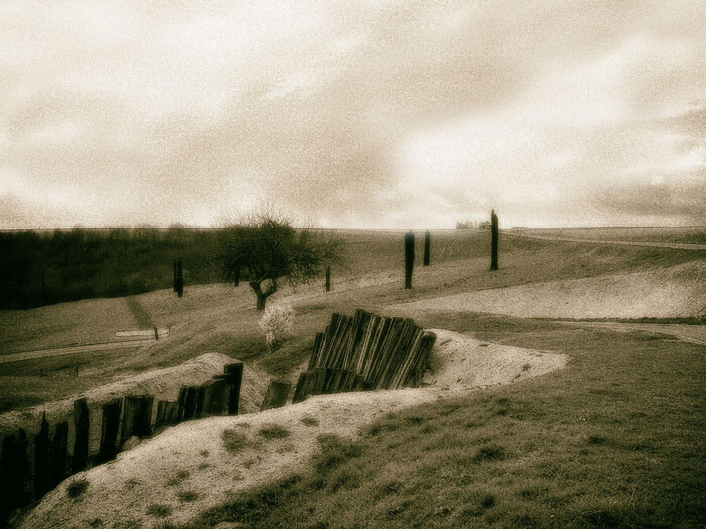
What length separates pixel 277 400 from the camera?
370 inches

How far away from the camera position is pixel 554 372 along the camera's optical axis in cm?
846

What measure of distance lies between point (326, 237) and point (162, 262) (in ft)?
85.4

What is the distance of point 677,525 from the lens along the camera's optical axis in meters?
3.32

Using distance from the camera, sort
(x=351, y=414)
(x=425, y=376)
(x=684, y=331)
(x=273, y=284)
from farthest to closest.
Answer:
(x=273, y=284) → (x=684, y=331) → (x=425, y=376) → (x=351, y=414)

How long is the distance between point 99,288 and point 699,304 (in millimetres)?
58746

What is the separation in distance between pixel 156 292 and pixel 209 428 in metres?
46.9

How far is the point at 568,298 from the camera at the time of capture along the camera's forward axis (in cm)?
2245

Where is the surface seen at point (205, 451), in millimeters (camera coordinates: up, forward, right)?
(-2712, 6260, -2128)

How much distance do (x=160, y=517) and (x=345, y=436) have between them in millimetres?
2665

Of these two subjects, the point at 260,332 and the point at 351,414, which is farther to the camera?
the point at 260,332

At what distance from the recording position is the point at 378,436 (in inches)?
256

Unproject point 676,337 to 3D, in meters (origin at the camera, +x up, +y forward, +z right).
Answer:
(-2.12, 11.66, 9.32)

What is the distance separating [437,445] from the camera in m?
5.69

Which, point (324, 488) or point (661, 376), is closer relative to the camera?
point (324, 488)

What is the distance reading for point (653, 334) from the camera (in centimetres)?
1247

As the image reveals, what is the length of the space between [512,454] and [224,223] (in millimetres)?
32558

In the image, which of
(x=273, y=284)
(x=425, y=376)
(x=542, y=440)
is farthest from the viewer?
(x=273, y=284)

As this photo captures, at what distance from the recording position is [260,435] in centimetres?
662

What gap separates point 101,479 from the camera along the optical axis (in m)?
5.89

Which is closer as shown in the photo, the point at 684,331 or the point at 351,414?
the point at 351,414

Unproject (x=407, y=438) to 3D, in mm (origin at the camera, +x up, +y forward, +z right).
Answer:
(-2560, 6179, 803)

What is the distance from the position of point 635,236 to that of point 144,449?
5363 centimetres
